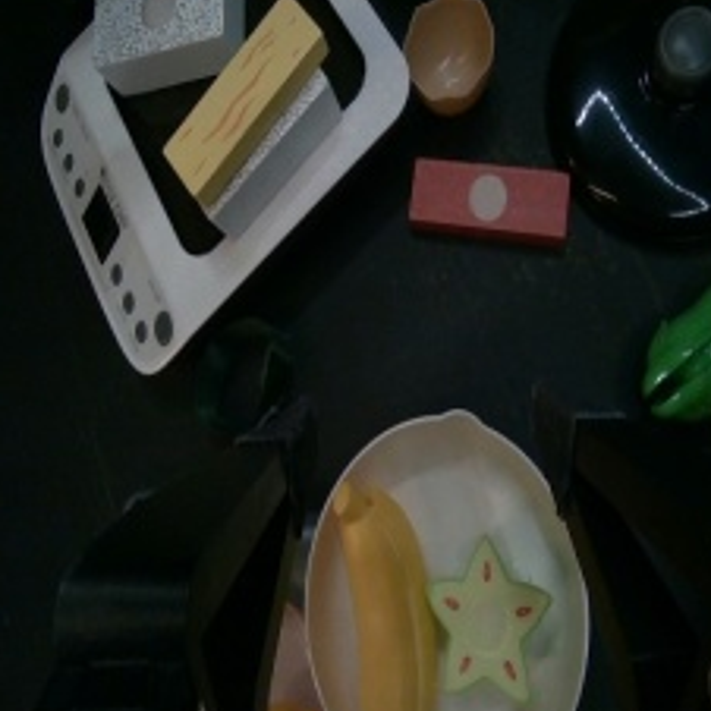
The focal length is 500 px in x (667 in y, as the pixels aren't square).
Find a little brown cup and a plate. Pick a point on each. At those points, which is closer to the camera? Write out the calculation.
Little brown cup: pixel (457, 48), depth ≈ 24.6 cm
Plate: pixel (517, 473), depth ≈ 21.0 cm
Comparison: 21.0 < 24.6
Answer: plate
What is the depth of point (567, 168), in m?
0.24
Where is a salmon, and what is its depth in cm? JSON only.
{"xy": [492, 196], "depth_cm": 23.8}
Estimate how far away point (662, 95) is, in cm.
21.6
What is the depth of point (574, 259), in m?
0.23
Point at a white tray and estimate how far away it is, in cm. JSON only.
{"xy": [124, 190], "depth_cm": 25.5}
